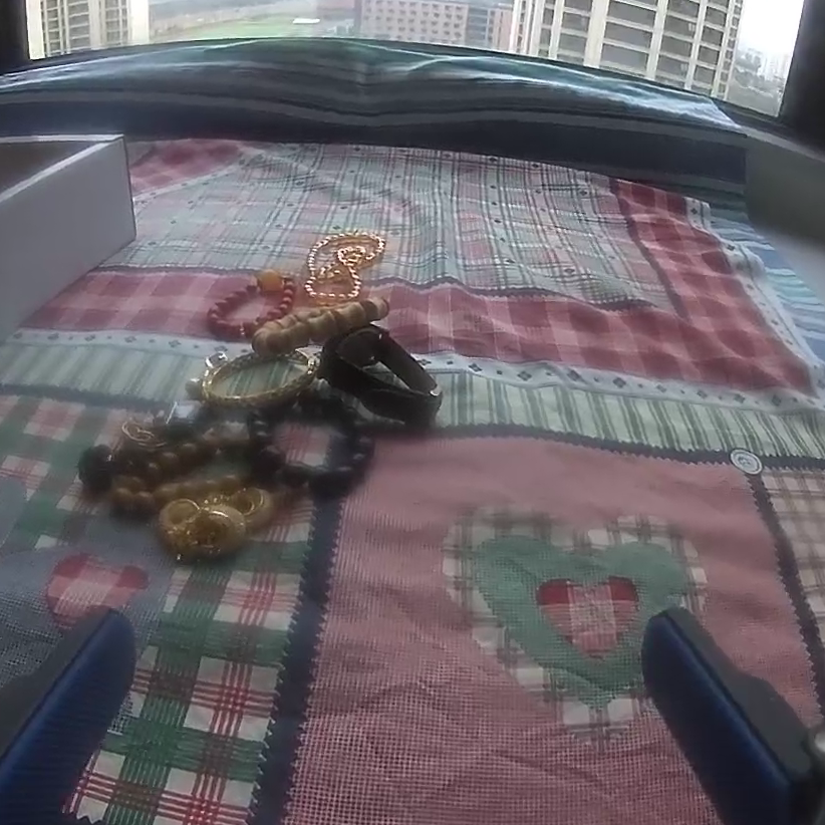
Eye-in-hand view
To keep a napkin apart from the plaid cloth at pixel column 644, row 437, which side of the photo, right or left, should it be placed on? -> left
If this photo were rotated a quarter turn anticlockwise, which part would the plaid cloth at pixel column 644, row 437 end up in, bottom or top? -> top
